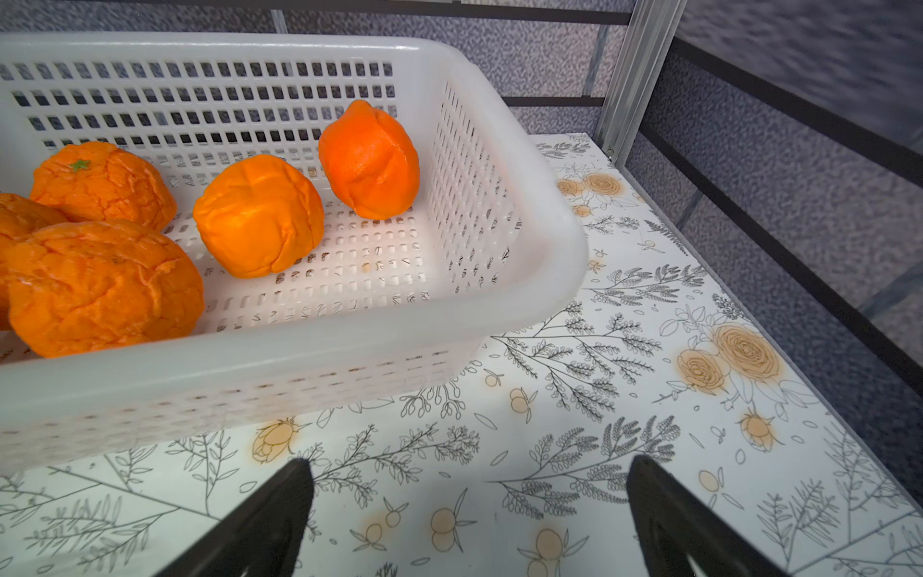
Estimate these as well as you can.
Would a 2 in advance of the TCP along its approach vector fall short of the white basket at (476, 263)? yes
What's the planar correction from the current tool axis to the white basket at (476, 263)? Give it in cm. right 0.5 cm, up 2.3 cm
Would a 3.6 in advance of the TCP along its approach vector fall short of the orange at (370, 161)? yes
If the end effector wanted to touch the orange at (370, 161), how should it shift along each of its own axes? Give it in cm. left 6.8 cm, up 6.3 cm, forward 17.4 cm
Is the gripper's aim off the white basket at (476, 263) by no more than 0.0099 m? no
